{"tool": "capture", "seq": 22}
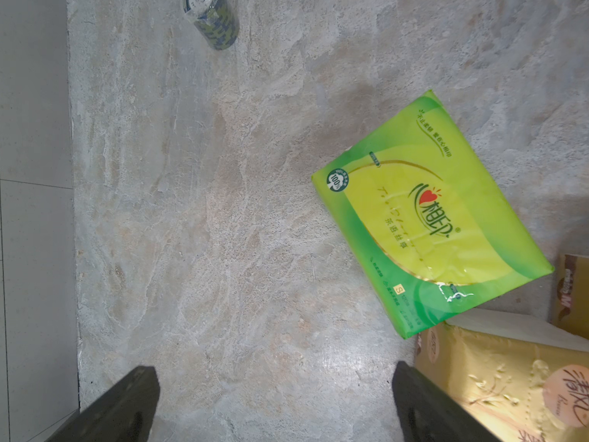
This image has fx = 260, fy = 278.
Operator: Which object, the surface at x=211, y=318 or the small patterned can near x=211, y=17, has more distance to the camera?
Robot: surface at x=211, y=318
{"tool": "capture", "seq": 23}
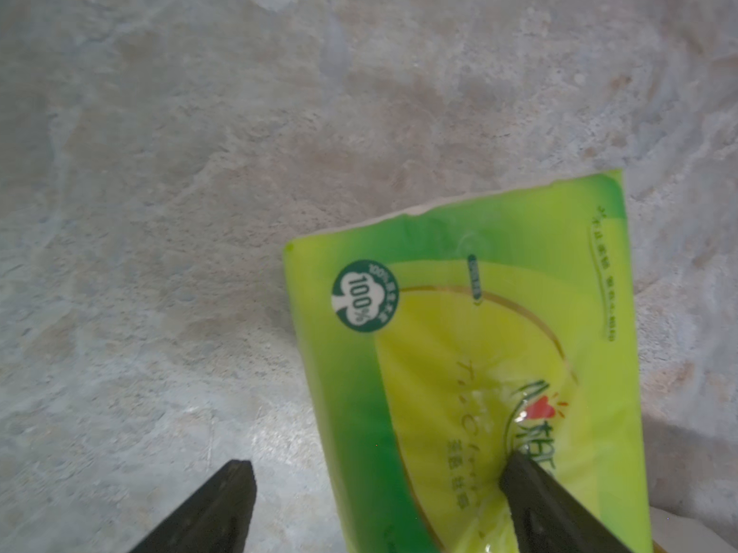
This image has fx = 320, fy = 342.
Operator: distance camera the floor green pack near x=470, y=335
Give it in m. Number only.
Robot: 0.079
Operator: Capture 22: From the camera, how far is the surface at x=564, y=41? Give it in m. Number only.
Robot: 0.215
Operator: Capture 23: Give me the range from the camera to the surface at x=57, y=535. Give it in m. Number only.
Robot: 0.128
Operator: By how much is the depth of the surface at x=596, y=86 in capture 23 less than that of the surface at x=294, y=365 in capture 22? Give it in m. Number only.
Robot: 0.116
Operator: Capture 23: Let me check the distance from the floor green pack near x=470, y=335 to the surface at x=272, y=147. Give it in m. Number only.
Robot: 0.101
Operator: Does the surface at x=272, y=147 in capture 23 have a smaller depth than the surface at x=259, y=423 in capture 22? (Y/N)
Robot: Y
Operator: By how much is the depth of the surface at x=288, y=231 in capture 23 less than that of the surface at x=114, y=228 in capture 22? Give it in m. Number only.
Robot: 0.180
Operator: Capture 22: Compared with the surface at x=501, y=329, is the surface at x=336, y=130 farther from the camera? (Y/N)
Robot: Y
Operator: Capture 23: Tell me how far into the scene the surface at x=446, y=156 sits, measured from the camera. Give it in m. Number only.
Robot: 0.137
